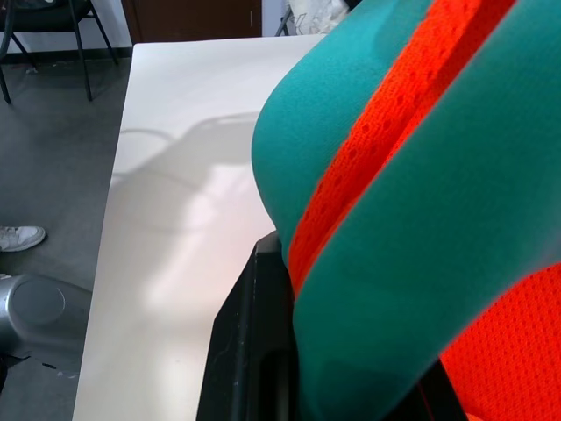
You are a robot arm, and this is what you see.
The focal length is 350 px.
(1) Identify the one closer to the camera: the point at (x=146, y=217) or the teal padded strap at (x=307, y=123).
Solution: the teal padded strap at (x=307, y=123)
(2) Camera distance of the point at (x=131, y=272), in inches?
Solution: around 11.6 inches
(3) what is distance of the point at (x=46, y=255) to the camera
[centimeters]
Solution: around 103.0 centimeters
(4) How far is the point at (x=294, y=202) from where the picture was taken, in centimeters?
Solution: around 6.8 centimeters
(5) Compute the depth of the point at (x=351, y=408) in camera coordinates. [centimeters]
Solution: around 6.2 centimeters
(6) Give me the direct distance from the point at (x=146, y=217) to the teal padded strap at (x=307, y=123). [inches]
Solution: around 11.9 inches
